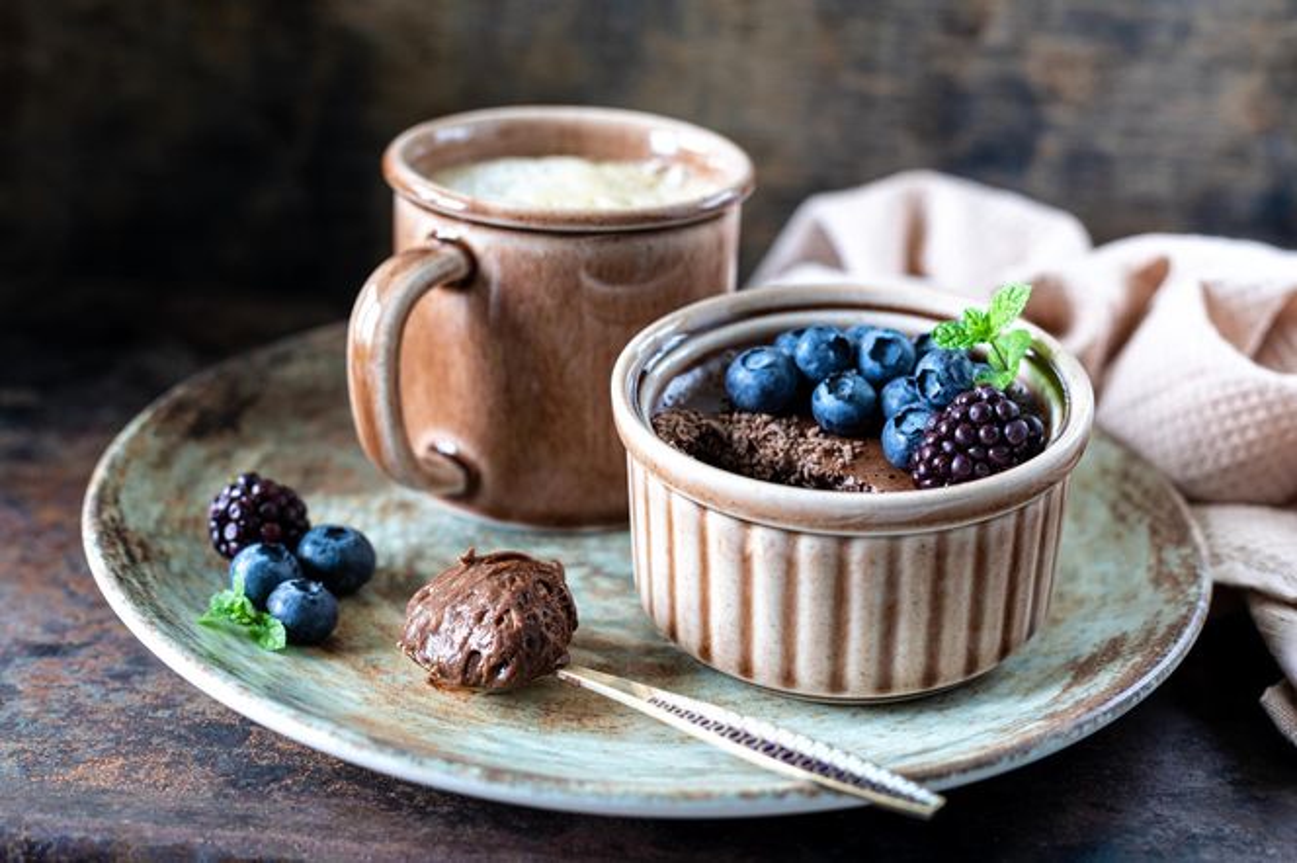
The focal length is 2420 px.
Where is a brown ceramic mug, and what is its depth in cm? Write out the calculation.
Pixel: (528, 311)
Edges: (422, 487), (641, 116)
Span in the image = sqrt((641 - 422)**2 + (487 - 116)**2) = 431 px
True span ~ 9.2 cm
Distance = focal length * true span / span in the image = 2420 * 9.2 / 431 = 51.7 cm
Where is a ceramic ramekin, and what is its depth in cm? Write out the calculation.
Pixel: (838, 547)
Edges: (631, 469), (1049, 582)
Span in the image = sqrt((1049 - 631)**2 + (582 - 469)**2) = 433 px
True span ~ 8.1 cm
Distance = focal length * true span / span in the image = 2420 * 8.1 / 433 = 45.3 cm
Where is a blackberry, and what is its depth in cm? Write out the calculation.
Pixel: (975, 440)
Edges: (911, 467), (1034, 414)
Span in the image = sqrt((1034 - 911)**2 + (467 - 414)**2) = 134 px
True span ~ 2.5 cm
Distance = focal length * true span / span in the image = 2420 * 2.5 / 134 = 45.1 cm
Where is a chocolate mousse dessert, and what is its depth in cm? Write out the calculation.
Pixel: (864, 405)
Edges: (653, 424), (1028, 393)
Span in the image = sqrt((1028 - 653)**2 + (424 - 393)**2) = 376 px
True span ~ 7.4 cm
Distance = focal length * true span / span in the image = 2420 * 7.4 / 376 = 47.6 cm
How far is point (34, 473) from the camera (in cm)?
56.9
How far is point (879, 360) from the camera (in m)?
0.49
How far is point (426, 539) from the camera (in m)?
0.53
